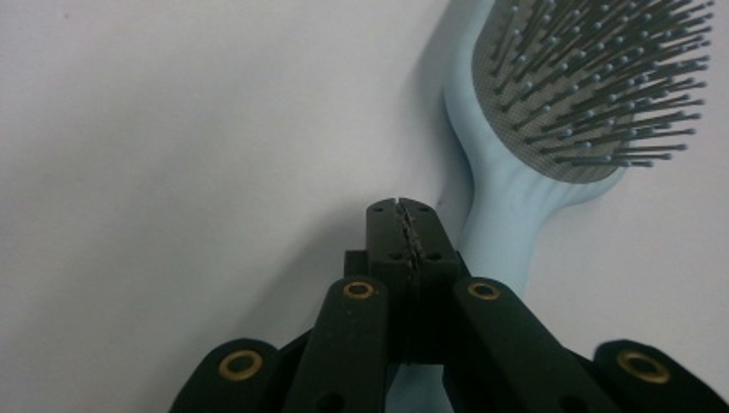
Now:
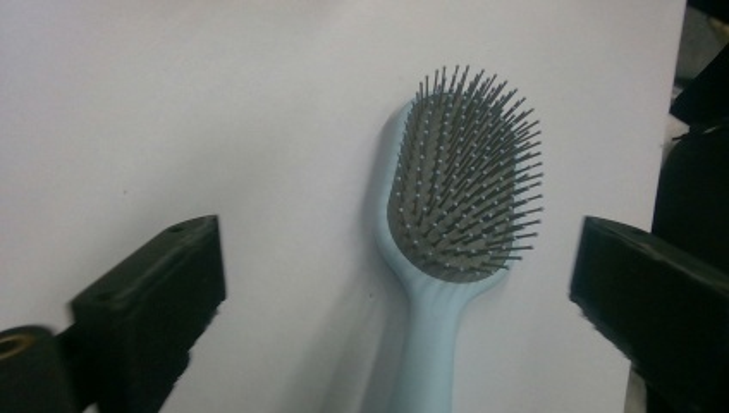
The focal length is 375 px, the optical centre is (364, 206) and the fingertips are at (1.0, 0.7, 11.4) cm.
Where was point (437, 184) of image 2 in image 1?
[553, 34]
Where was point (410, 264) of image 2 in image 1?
[494, 135]
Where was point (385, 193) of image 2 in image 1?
[474, 30]
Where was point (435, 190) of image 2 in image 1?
[550, 42]
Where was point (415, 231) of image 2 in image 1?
[510, 88]
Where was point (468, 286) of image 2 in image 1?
[572, 187]
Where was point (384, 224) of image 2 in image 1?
[465, 70]
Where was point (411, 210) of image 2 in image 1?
[509, 59]
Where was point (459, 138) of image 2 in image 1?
out of view
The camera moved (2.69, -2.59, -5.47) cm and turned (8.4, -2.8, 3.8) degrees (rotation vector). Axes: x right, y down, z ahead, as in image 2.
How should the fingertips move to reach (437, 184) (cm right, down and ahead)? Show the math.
Match in image 1: (553, 34)
Lens distortion: small
Without the rotation = (553, 34) rotated by (-8.4, 2.8, -3.8) degrees = (555, 81)
Shift in x = 555 - 437 = 118 px
Pixels from centre = 555 - 364 = 191 px
Depth = (focal length * move right - pixels from centre * move ahead) / shift = (375 * 2.69 - 191 * (-5.47)) / 118 = (1008.75 - (-1044.77)) / 118 = 2053.52 / 118 = 17.4 cm
Right of the camera = (x - centre x) * depth / focal length = (437 - 364) * 17.4 / 375 = 3.4 cm
Down from the camera = (y - centre y) * depth / focal length = (184 - 206) * 17.4 / 375 = -1.0 cm
Offset = (right, down, depth) - fingertips = (3.4, -1.0, 17.4) - (1.0, 0.7, 11.4) = (2.4, -1.7, 6.0) cm
Between the fingers? no
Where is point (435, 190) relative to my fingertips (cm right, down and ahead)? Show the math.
Match in image 1: (550, 42)
Lens distortion: small
Without the rotation = (550, 42) rotated by (-8.4, 2.8, -3.8) degrees = (553, 89)
Shift in x = 553 - 435 = 118 px
Pixels from centre = 553 - 364 = 189 px
Depth = (focal length * move right - pixels from centre * move ahead) / shift = (375 * 2.69 - 189 * (-5.47)) / 118 = (1008.75 - (-1033.83)) / 118 = 2042.58 / 118 = 17.3 cm
Right of the camera = (x - centre x) * depth / focal length = (435 - 364) * 17.3 / 375 = 3.3 cm
Down from the camera = (y - centre y) * depth / focal length = (190 - 206) * 17.3 / 375 = -0.7 cm
Offset = (right, down, depth) - fingertips = (3.3, -0.7, 17.3) - (1.0, 0.7, 11.4) = (2.3, -1.4, 5.9) cm
Between the fingers? no
